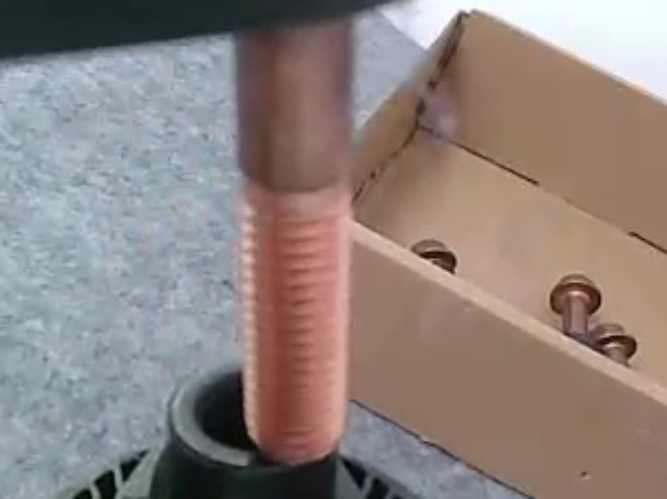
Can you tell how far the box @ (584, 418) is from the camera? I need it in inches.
Depth: 12.5 inches.
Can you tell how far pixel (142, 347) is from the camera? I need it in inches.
Depth: 13.3 inches.
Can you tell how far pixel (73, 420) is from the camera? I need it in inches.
Depth: 12.1 inches.
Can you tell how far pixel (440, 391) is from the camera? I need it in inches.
Depth: 13.2 inches.
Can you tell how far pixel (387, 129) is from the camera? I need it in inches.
Depth: 16.2 inches.
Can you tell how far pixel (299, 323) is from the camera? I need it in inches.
Depth: 4.1 inches.
